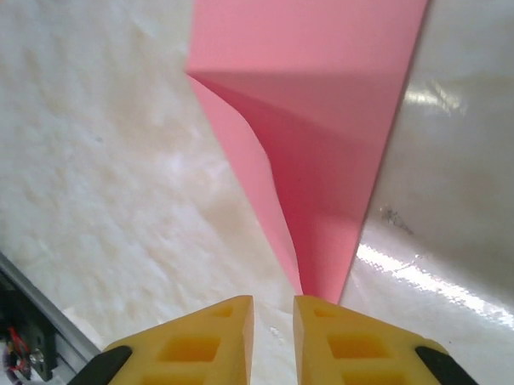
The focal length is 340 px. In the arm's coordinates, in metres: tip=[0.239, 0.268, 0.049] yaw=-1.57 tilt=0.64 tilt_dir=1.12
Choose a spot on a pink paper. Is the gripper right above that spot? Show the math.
Pink paper: at (299, 59)
Going straight down, the gripper lands at: (334, 259)
Gap right in the picture ≈ -0.014 m
Gap up in the picture ≈ 0.073 m
Picture right, in the arm's axes = (cos(yaw), sin(yaw)) = (cos(-1.57), sin(-1.57)) = (0.001, -1.000)
Picture up, in the arm's axes = (-sin(yaw), cos(yaw)) = (1.000, 0.001)
Move = gap right × picture right + gap up × picture up = -0.014 × (0.001, -1.000) + 0.073 × (1.000, 0.001) = (0.073, 0.014) m
Target = tip + move = (0.239, 0.268) + (0.073, 0.014) = (0.312, 0.282) m
Length of the move = √(0.073² + 0.014²) = 0.074 m
Lined up (within 0.02 m)? 0.074 ≥ 0.02, so no
